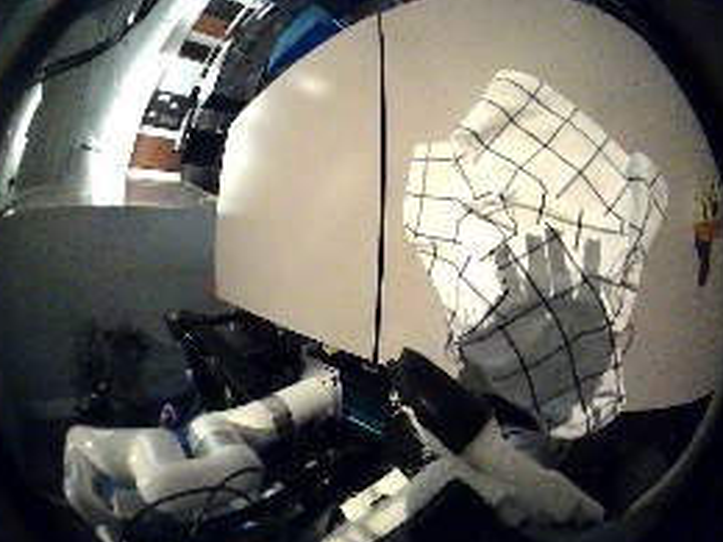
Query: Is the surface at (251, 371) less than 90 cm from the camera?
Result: Yes
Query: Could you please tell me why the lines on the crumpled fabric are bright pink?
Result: The lines on the fabric are actually dark, not bright pink.
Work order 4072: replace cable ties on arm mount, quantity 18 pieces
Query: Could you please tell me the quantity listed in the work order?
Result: 18 pieces
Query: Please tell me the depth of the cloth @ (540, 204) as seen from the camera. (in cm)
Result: ~18.3 cm
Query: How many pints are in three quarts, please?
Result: Six pints
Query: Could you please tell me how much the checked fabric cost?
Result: Sorry, the photo can't show its price.
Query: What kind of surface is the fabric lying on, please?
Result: A pale, smooth tabletop.
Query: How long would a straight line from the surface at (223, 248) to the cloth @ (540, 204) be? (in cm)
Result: ~92.3 cm
